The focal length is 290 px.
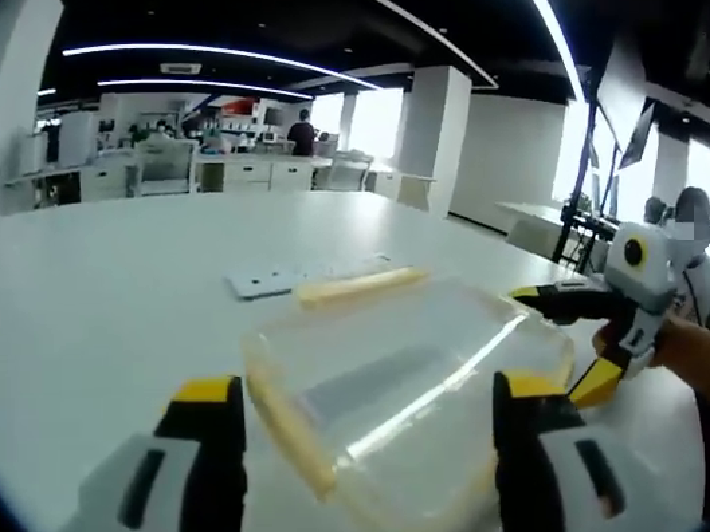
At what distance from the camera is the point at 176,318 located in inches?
9.54

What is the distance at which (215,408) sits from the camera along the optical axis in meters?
0.080

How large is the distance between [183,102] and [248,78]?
2154mm

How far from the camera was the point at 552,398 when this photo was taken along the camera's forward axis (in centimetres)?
7.6

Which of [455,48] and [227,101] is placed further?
[227,101]

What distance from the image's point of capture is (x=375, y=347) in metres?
0.264

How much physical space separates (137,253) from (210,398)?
386 mm

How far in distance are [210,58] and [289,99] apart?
2513 millimetres

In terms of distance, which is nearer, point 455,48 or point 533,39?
point 533,39

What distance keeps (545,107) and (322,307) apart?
18.676ft

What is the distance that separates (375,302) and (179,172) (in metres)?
2.050

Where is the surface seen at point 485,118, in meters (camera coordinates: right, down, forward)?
(2.588, -2.912, 4.649)

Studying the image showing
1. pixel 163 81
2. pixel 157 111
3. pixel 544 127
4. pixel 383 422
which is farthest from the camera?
pixel 157 111

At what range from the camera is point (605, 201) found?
1.134 m

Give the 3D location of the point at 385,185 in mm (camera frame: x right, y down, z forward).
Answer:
(347, -908, 3100)

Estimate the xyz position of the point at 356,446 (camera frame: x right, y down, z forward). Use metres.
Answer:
(0.000, 0.121, 0.160)

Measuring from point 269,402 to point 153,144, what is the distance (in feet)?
6.817

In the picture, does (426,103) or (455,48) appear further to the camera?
(426,103)

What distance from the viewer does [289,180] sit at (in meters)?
2.352

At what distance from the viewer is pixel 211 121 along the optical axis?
4921 millimetres

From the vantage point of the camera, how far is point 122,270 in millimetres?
290

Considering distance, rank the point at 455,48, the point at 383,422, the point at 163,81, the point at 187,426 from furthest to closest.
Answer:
1. the point at 163,81
2. the point at 455,48
3. the point at 383,422
4. the point at 187,426

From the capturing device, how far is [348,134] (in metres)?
6.794
